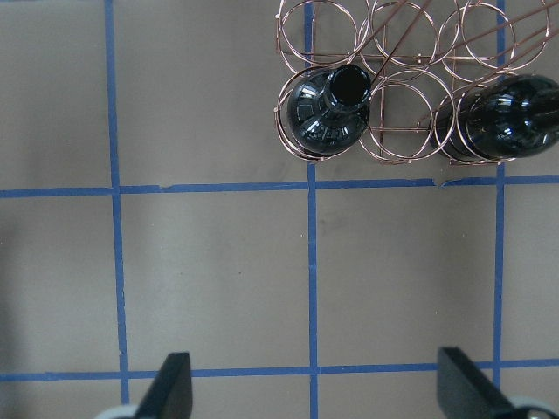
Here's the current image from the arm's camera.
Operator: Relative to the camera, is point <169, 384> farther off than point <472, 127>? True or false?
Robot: false
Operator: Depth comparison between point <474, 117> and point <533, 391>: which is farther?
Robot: point <533, 391>
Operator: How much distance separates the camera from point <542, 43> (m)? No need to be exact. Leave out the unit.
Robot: 0.48
